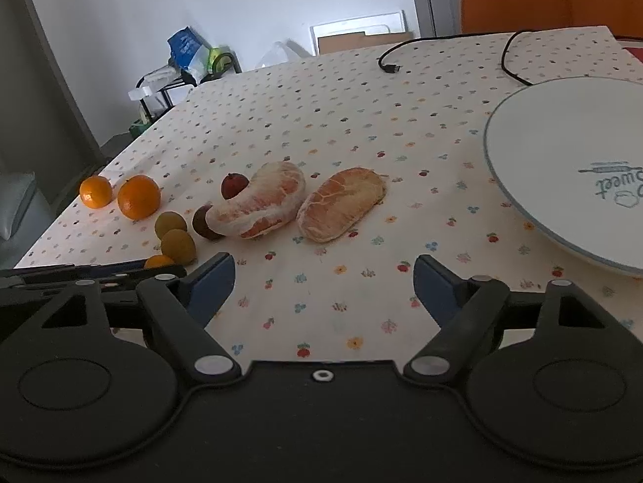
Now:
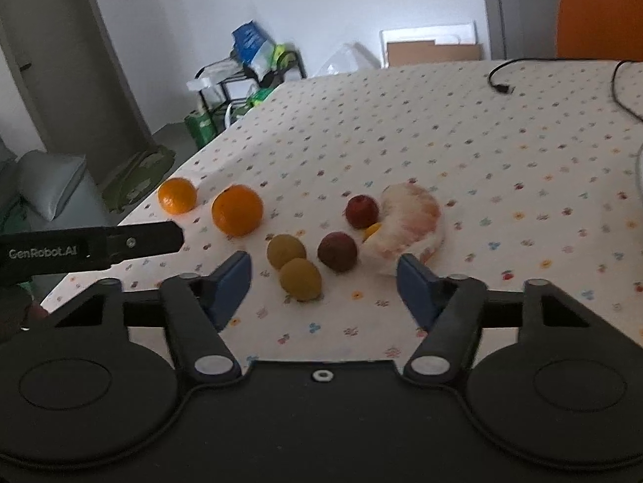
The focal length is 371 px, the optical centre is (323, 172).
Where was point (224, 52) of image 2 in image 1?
[162, 60]
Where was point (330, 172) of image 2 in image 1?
[220, 159]
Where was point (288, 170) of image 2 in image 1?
[187, 161]
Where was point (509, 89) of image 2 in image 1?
[395, 68]
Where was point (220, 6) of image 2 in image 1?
[156, 15]
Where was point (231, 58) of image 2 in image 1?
[169, 65]
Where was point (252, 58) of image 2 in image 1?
[189, 63]
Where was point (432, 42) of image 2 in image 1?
[362, 33]
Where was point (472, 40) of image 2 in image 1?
[401, 29]
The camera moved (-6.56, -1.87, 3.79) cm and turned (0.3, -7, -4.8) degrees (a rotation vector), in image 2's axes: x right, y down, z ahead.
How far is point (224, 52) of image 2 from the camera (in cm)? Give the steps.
In image 1: (162, 60)
Lens distortion: too large to triangulate
Depth by eye: about 214.9 cm
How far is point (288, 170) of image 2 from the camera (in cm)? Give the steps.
In image 1: (187, 161)
Lens distortion: too large to triangulate
Depth by eye: about 37.2 cm
